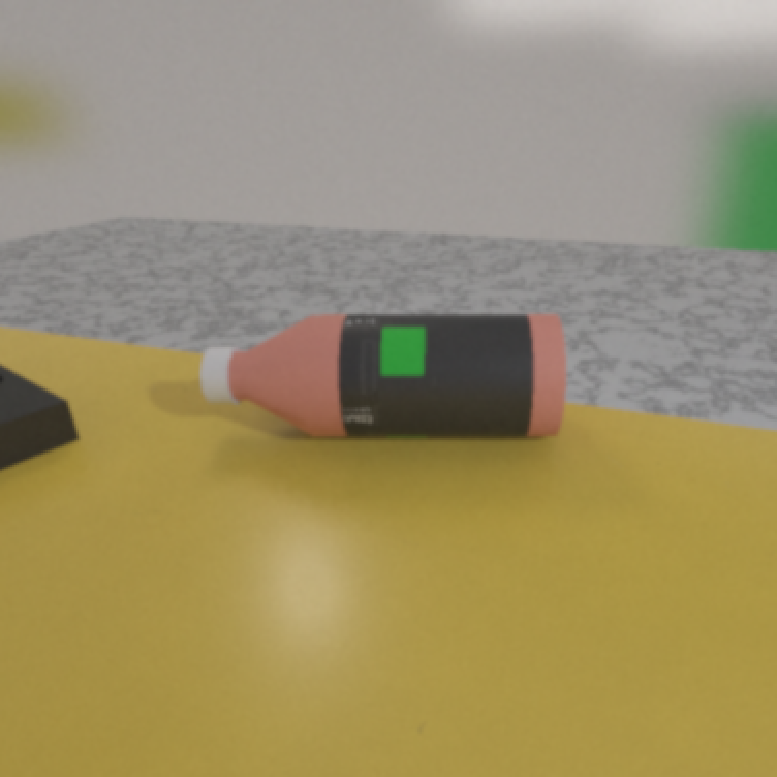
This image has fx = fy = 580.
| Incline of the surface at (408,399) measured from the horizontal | 88° |
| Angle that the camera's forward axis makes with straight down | 65° |
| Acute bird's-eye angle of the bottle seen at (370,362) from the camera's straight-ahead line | 84° |
